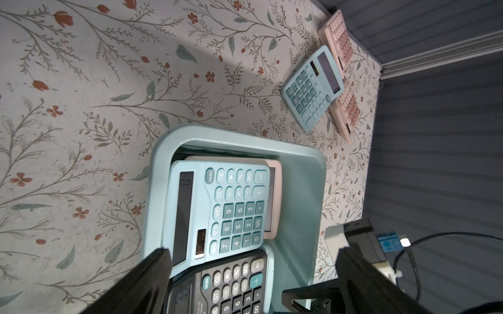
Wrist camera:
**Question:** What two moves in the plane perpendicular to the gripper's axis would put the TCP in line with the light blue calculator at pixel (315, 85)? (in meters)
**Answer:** right by 0.15 and up by 0.04

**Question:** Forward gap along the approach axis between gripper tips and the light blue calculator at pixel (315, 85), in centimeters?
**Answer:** 36

